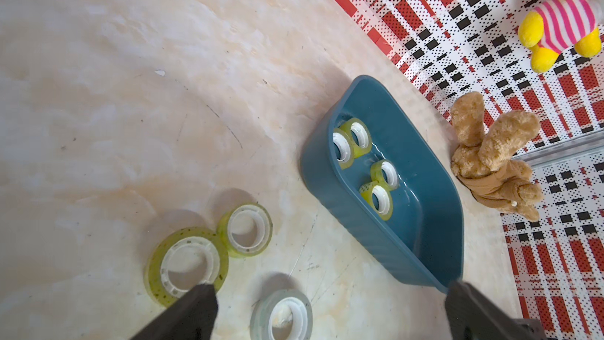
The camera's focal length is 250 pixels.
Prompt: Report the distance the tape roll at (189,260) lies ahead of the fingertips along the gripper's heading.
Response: The tape roll at (189,260): 6.5 cm.

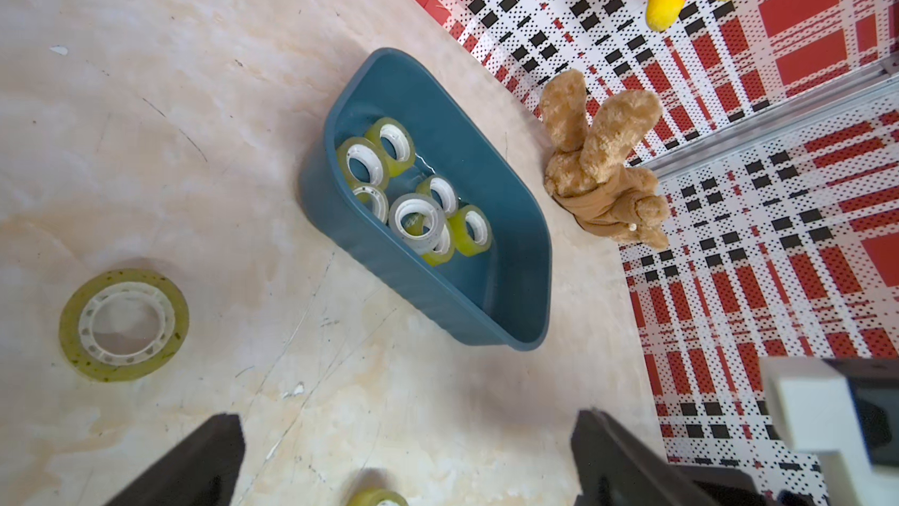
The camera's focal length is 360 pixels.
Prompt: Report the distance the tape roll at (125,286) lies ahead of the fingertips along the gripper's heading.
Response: The tape roll at (125,286): 7.7 cm.

